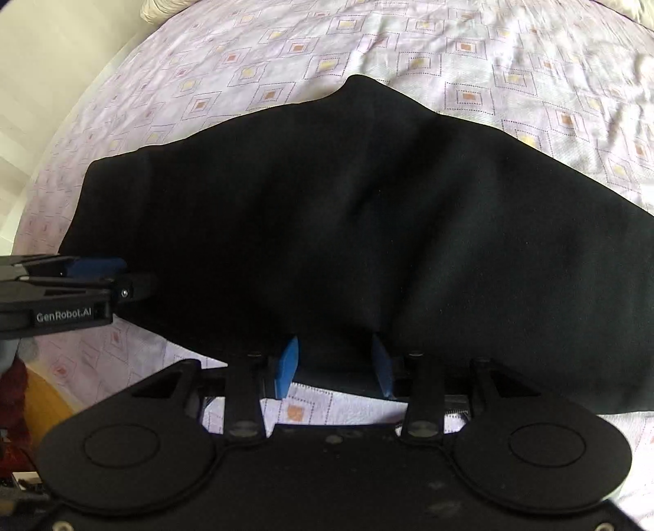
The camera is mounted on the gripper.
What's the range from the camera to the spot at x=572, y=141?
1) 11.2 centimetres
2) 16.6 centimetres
2
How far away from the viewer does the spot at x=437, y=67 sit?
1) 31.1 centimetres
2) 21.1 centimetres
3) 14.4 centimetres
2
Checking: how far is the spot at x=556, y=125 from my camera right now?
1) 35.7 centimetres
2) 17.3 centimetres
2
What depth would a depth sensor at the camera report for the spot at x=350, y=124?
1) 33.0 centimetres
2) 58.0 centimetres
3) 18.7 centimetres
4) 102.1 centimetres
3
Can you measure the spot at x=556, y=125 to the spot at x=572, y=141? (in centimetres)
1.9 centimetres
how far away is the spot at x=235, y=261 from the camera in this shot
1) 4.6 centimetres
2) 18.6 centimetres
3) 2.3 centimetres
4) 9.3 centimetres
2
